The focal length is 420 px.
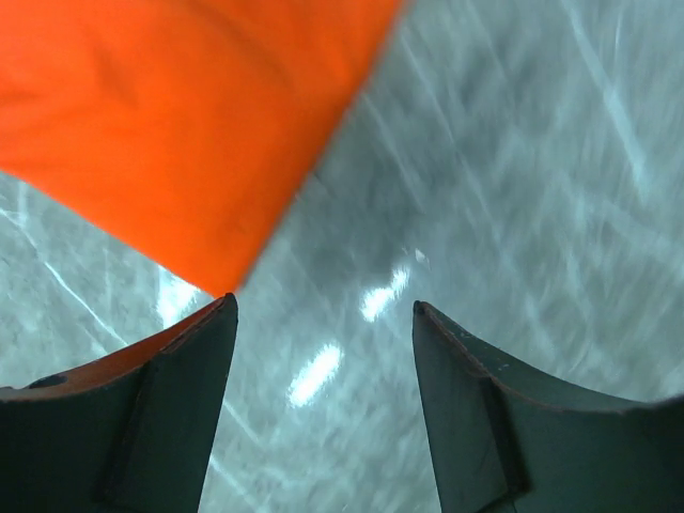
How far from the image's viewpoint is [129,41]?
7.05 inches

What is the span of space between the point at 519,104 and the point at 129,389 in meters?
0.208

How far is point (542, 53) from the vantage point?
0.660 ft

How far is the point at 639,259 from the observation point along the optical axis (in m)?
0.225

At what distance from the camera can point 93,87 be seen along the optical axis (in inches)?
7.35

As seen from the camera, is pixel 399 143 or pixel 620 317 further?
pixel 620 317

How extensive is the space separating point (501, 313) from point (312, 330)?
105mm

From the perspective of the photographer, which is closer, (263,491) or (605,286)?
(605,286)

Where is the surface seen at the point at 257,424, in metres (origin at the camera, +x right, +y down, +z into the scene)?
(-0.048, 0.096, 0.241)

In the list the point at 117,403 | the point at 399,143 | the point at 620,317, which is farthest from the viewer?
the point at 620,317

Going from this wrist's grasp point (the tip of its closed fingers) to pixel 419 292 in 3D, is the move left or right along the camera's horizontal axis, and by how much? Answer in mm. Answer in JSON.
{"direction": "right", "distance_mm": 48}

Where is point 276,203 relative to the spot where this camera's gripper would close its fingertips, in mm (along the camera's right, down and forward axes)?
(-26, -45, 57)

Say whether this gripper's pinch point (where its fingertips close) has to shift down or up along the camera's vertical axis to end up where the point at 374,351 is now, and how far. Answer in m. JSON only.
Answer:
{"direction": "down", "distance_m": 0.033}

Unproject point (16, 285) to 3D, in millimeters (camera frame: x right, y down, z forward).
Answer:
(-173, 14, 221)

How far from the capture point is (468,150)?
0.210m

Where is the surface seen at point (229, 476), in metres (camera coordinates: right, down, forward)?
(-0.067, 0.130, 0.249)

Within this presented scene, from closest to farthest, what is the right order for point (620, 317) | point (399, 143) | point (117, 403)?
1. point (117, 403)
2. point (399, 143)
3. point (620, 317)

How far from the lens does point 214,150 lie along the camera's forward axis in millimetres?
195

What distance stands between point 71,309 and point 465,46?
0.244 metres

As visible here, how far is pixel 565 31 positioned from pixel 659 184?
93mm

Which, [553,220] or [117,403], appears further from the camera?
[553,220]

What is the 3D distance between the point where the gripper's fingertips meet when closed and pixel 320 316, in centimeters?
8.0

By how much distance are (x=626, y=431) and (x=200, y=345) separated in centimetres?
9.7

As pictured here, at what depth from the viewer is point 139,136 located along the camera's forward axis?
195 mm

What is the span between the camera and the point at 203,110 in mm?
190

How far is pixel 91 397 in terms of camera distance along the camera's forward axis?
0.213 feet

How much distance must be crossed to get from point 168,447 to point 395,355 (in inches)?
6.21
